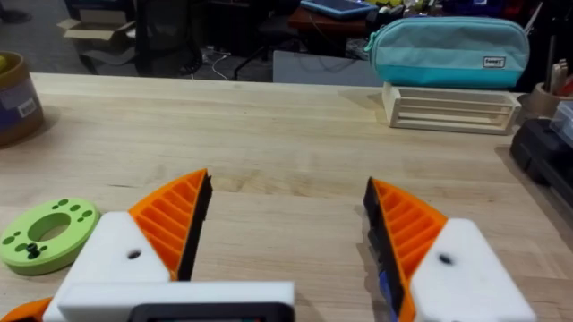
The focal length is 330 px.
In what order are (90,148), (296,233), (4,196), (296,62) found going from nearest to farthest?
(296,233), (4,196), (90,148), (296,62)

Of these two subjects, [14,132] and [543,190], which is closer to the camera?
[543,190]

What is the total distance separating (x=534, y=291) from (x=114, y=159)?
513 mm

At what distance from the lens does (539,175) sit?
420 mm

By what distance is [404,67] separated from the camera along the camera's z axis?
0.52 meters

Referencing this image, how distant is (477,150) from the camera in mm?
483

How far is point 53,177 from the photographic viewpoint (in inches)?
16.64

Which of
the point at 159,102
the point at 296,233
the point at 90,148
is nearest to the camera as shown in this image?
the point at 296,233

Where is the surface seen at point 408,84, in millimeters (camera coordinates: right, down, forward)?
(192, -117, 531)

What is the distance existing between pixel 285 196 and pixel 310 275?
0.11 metres

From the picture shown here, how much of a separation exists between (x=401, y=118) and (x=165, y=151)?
1.199ft

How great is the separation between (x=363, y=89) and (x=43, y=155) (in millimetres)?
535

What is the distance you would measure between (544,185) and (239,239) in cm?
39.5

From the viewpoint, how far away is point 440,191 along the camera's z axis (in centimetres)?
41.4

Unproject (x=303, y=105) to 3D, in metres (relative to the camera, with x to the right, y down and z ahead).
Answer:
(0.023, -0.092, 0.583)

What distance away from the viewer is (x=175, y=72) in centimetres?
172.2

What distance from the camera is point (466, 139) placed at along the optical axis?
50.5 centimetres

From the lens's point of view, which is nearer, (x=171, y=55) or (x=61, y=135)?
(x=61, y=135)

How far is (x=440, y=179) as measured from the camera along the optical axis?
432mm

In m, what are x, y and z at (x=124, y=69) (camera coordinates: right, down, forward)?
(-0.759, -0.399, 1.492)

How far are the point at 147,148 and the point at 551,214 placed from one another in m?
0.53

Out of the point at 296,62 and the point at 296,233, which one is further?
the point at 296,62

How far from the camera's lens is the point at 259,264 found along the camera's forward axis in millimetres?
328
